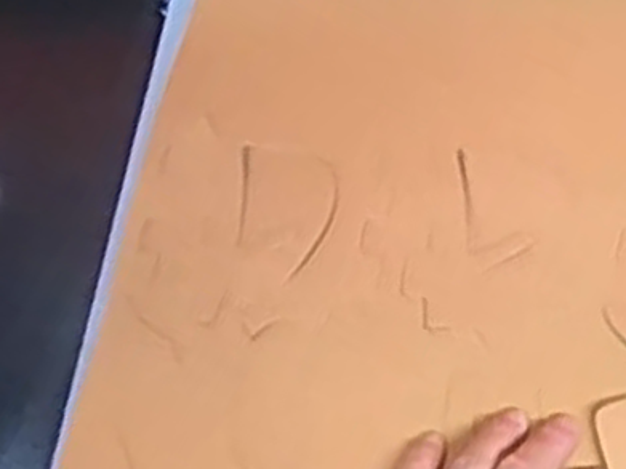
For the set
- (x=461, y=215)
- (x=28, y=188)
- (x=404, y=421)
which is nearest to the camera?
(x=404, y=421)

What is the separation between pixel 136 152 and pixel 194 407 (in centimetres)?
15.5

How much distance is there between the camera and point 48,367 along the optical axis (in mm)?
561

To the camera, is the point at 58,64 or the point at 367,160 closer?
the point at 367,160

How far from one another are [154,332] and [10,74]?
22.0 cm

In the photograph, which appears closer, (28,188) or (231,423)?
(231,423)

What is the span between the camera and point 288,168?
0.572m

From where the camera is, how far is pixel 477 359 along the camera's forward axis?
0.494 m

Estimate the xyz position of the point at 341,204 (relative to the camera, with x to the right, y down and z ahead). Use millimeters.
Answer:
(15, -15, 550)

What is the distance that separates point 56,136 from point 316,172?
0.157m

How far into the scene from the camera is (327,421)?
497 millimetres

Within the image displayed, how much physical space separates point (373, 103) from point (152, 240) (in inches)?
5.25

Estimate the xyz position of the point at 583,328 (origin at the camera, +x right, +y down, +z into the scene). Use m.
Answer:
(0.122, 0.042, 0.487)

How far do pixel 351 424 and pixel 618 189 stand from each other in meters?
0.170

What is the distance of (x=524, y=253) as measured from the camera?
0.516 meters

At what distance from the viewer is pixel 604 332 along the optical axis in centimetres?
48.3

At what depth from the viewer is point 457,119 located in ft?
1.875

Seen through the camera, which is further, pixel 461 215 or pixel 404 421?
pixel 461 215

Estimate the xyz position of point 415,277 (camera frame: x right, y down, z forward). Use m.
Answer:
(0.048, 0.020, 0.522)

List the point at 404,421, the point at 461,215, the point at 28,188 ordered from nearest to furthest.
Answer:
the point at 404,421, the point at 461,215, the point at 28,188

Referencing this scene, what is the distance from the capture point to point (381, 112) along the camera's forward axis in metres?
0.583

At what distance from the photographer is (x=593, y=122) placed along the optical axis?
0.553 m
